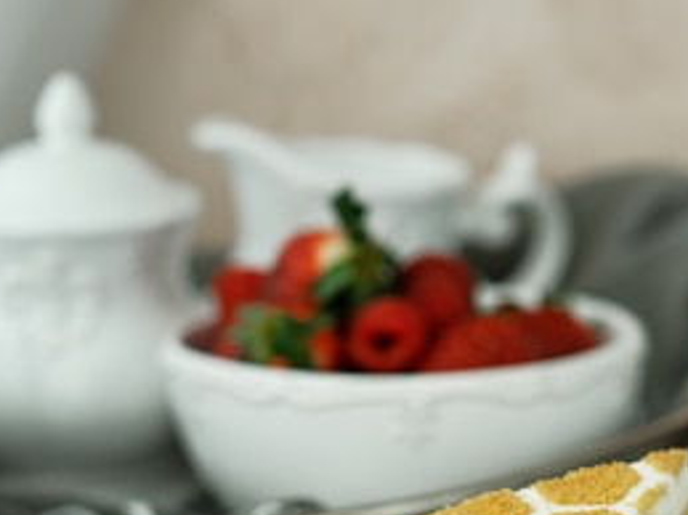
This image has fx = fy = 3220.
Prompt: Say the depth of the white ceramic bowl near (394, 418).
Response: 92.2 cm

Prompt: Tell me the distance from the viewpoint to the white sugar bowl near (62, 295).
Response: 98.4 cm

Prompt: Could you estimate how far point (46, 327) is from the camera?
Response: 98.7 cm

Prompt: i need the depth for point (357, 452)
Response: 92.7 cm

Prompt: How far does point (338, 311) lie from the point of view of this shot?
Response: 94.9 cm

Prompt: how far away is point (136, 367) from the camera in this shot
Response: 99.8 cm

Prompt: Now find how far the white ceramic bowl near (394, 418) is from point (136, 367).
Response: 11.5 cm

